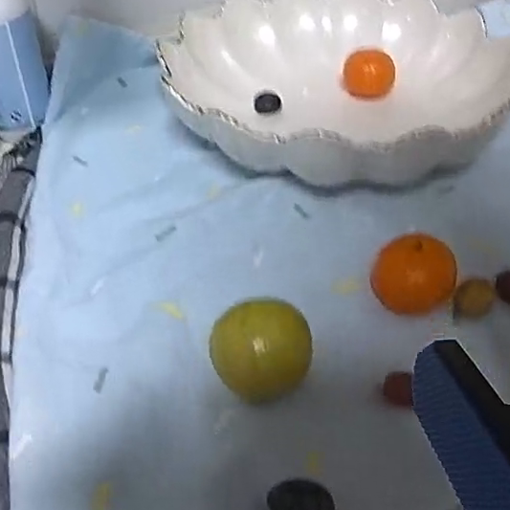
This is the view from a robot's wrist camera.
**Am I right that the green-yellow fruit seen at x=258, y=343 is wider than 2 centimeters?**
yes

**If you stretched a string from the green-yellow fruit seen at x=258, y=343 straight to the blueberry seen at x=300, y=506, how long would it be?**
7.5 centimeters

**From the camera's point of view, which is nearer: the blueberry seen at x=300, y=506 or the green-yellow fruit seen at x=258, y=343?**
the blueberry

